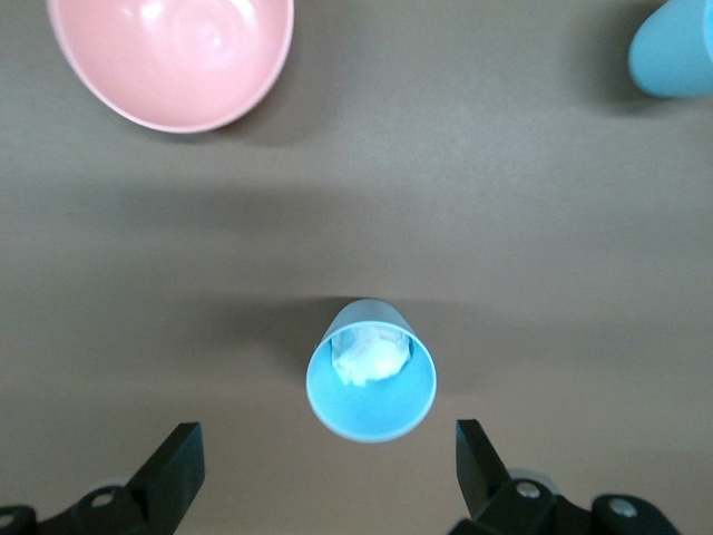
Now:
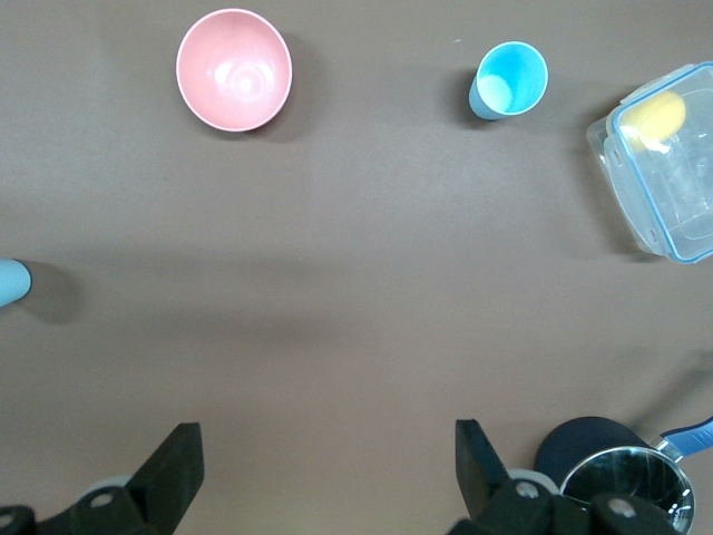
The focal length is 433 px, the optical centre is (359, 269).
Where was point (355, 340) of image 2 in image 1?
[409, 468]
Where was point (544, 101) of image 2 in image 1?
out of view
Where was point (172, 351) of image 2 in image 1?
hidden
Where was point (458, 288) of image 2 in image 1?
[582, 387]
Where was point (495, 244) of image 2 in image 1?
[650, 317]
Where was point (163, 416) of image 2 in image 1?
out of view
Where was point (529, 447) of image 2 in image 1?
out of view
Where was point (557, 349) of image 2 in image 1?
out of view
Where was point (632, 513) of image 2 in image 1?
on the gripper
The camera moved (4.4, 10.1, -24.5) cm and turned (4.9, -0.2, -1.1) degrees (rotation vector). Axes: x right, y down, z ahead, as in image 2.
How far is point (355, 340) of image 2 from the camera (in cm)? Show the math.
In image 1: (409, 468)
Lens distortion: small
Without the rotation = (409, 468) rotated by (-4.9, 0.2, 1.1) degrees = (408, 516)
Disparity in y = 516 − 340 = 176 px
Pixels from centre = 516 − 269 = 247 px
Depth = (focal length × move down − pixels from centre × move ahead) ÷ disparity = (433 × 10.1 − 247 × (-24.5)) ÷ 176 = (4373.3 − (-6051.5)) ÷ 176 = 10424.8 ÷ 176 = 59.2 cm
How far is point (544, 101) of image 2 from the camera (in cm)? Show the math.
In image 1: out of view, so can't triangulate
Depth ≈ 54.1 cm
